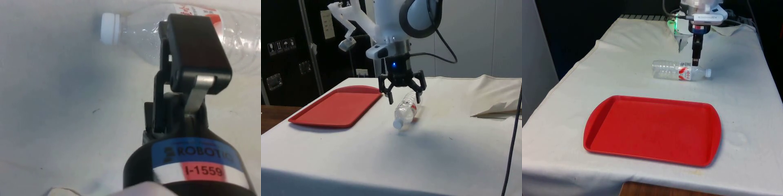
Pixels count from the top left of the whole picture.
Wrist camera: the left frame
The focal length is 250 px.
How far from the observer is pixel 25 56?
1.060 ft

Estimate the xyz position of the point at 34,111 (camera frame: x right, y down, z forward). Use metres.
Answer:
(-0.154, 0.015, 0.398)

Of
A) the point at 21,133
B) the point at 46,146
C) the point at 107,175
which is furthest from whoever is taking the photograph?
the point at 107,175

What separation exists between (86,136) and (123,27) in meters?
0.250

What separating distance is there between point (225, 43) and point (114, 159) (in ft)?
1.103

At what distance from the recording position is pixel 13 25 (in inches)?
11.48

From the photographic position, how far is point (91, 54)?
325 millimetres

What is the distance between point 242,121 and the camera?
0.441m

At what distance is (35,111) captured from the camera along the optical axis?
397 mm

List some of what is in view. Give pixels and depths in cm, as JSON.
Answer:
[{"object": "bottle", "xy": [143, 33], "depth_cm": 25.2}, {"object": "cap", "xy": [110, 28], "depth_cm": 25.4}]

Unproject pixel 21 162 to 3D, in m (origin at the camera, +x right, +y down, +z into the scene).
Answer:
(-0.218, 0.119, 0.498)

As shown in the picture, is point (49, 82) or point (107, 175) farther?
point (107, 175)

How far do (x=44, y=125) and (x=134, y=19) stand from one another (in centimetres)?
25.5

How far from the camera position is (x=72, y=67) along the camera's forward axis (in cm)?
33.9

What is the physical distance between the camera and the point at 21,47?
313 mm

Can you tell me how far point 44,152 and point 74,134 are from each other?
82mm

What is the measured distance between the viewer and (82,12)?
28.5 cm

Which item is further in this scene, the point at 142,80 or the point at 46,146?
the point at 46,146
